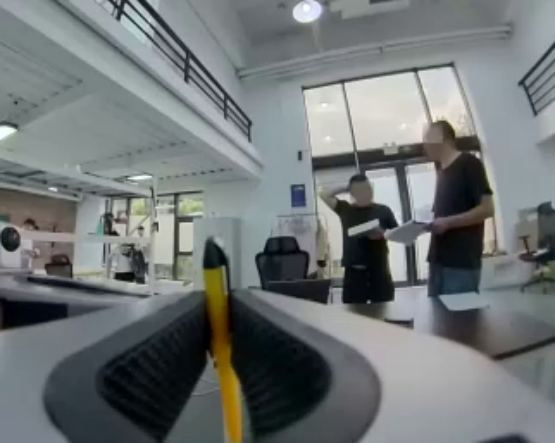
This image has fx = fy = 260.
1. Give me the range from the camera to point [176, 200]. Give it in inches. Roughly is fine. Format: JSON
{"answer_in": 227}
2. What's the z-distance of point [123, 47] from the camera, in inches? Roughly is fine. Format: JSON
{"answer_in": 58}
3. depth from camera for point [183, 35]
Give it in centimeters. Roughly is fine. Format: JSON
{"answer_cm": 308}
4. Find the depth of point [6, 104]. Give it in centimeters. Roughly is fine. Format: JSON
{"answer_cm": 167}
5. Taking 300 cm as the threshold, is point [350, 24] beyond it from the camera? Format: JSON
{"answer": true}
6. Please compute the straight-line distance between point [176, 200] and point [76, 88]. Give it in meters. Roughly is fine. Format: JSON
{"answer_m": 4.16}
